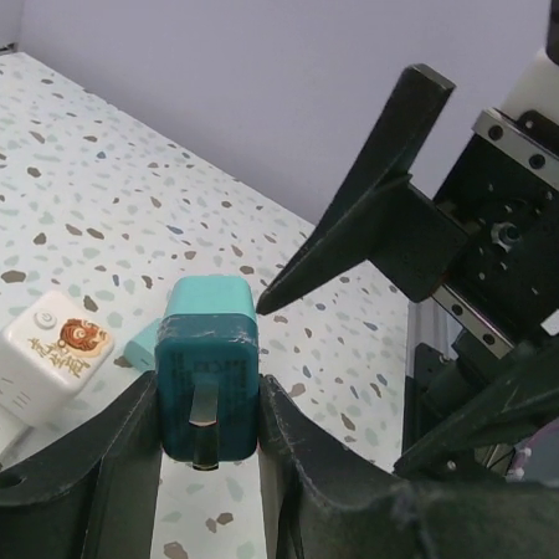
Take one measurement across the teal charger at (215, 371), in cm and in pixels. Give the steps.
Real span ~ 2.6 cm
Edges: (157, 373), (257, 371)
Span in pixels = sqrt((257 - 157)**2 + (373 - 371)**2) = 100 px
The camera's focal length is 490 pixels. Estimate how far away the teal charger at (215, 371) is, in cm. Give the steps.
Depth = focal length * real span / span in pixels = 490 * 2.6 / 100 = 12.7 cm
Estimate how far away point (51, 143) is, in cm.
60.7
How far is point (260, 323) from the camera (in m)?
0.533
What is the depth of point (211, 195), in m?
0.686
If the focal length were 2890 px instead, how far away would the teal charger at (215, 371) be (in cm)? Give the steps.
Depth = focal length * real span / span in pixels = 2890 * 2.6 / 100 = 75.1 cm
